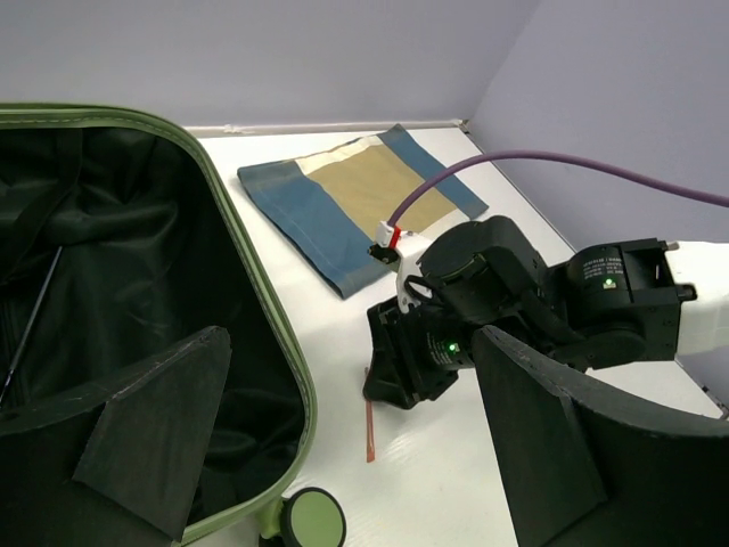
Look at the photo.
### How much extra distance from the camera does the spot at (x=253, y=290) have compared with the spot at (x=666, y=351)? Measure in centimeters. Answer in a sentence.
Along the optical axis, the spot at (x=253, y=290) is offset behind the spot at (x=666, y=351) by 9 centimeters.

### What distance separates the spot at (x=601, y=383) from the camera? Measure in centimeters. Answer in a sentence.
The spot at (x=601, y=383) lies at roughly 9 centimeters from the camera.

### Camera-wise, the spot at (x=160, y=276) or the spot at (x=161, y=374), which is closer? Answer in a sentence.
Of the spot at (x=161, y=374) and the spot at (x=160, y=276), the one nearer the lens is the spot at (x=161, y=374).

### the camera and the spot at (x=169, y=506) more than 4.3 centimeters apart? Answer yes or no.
yes

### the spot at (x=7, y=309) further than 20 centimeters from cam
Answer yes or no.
yes

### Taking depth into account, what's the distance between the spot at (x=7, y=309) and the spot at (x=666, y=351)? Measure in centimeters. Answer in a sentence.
The segment joining the spot at (x=7, y=309) and the spot at (x=666, y=351) has a length of 52 centimeters.

